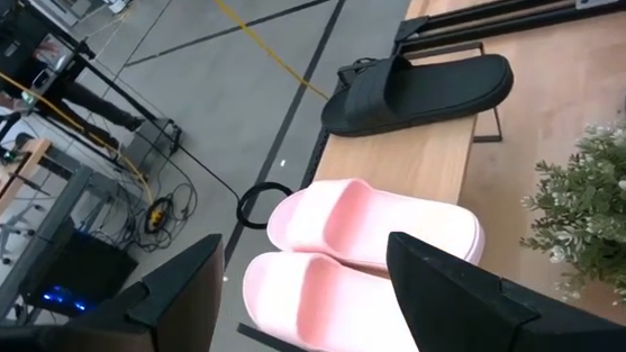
Viewing this photo on a small screen that starts at the top and scrolls down, which of the black slide at x=399, y=95 or the pink slide at x=335, y=220 comes into view last? -> the pink slide
Reading the image from its top edge downward, does the black slide at x=399, y=95 come after the pink slide at x=335, y=220? -> no
